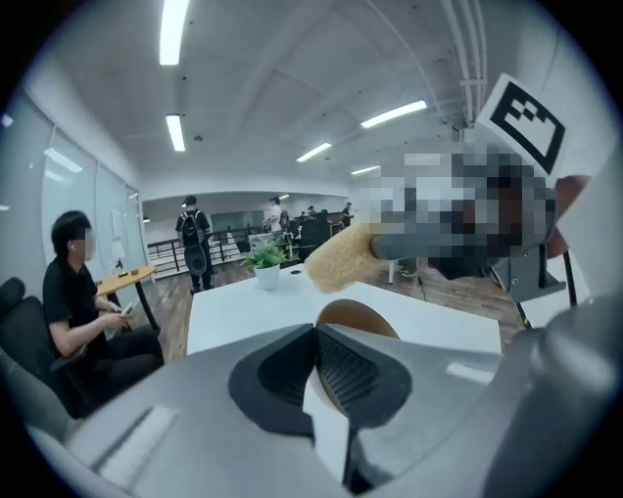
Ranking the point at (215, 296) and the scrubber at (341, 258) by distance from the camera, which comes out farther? The point at (215, 296)
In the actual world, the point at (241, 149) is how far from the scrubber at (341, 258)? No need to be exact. 4.5 m
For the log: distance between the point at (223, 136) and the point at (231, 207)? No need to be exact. 1.9 m
